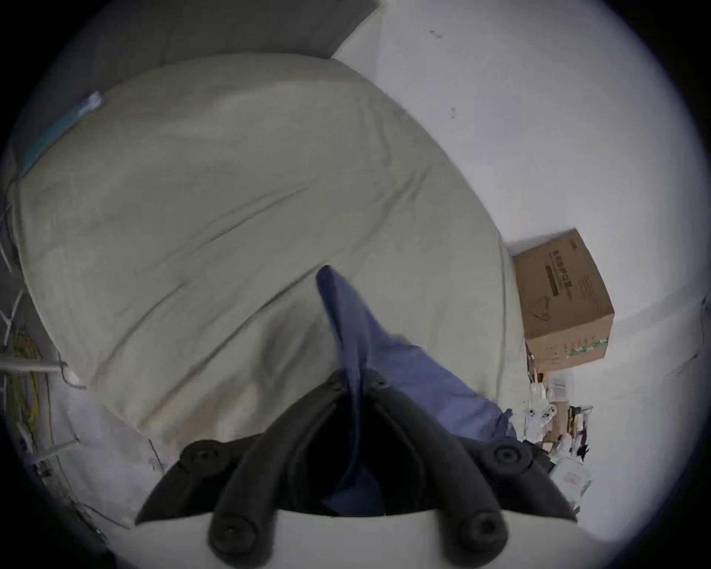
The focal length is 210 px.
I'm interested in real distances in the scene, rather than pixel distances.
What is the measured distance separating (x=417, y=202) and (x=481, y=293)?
0.953 feet

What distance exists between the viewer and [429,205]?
0.447 m

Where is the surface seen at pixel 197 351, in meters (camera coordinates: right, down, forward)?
(-0.119, 0.050, 0.124)

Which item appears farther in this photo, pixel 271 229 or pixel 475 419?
pixel 475 419

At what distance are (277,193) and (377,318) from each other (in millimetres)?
183

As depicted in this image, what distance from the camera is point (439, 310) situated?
330 millimetres

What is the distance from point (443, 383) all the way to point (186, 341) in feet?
0.990

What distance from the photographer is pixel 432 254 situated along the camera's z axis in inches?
14.66

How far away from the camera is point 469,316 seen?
1.317 feet

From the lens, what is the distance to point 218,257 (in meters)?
0.156

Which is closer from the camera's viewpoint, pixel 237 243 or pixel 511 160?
pixel 237 243

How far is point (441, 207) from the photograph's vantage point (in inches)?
19.50

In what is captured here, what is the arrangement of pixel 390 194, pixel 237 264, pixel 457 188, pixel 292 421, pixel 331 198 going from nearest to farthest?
pixel 292 421
pixel 237 264
pixel 331 198
pixel 390 194
pixel 457 188

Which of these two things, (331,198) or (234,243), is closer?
(234,243)

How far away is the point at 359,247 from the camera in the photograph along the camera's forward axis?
0.260 meters

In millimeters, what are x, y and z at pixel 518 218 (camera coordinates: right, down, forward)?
(927, -381, 927)

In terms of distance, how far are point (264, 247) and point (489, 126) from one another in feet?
3.553

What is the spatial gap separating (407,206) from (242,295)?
1.083 feet

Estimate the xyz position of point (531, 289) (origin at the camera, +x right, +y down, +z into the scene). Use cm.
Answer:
(95.9, 2.4, 88.8)

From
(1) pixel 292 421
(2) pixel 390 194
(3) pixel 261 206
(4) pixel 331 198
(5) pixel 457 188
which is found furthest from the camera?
(5) pixel 457 188

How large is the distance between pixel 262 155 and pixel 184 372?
246mm

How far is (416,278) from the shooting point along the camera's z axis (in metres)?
0.316

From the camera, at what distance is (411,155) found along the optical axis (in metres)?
0.507
